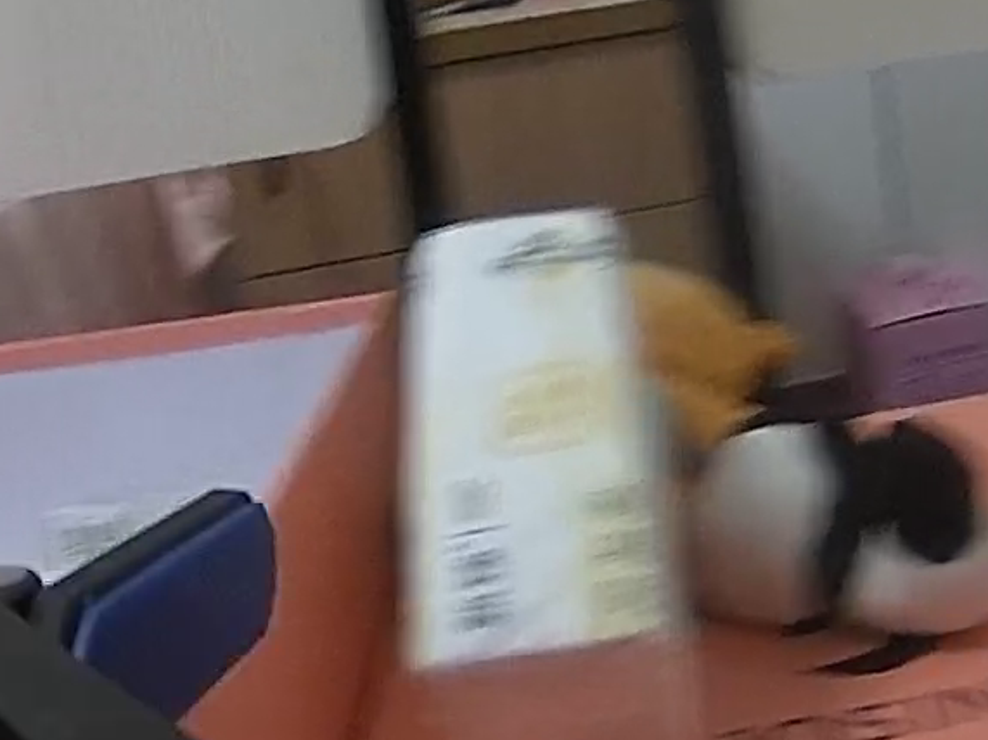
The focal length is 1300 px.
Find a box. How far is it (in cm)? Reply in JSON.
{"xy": [547, 644], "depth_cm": 25.7}
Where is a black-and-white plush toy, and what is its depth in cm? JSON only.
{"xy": [815, 526], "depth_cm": 37.0}
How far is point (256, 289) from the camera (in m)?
0.994
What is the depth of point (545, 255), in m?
0.339
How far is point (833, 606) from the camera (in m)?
0.370
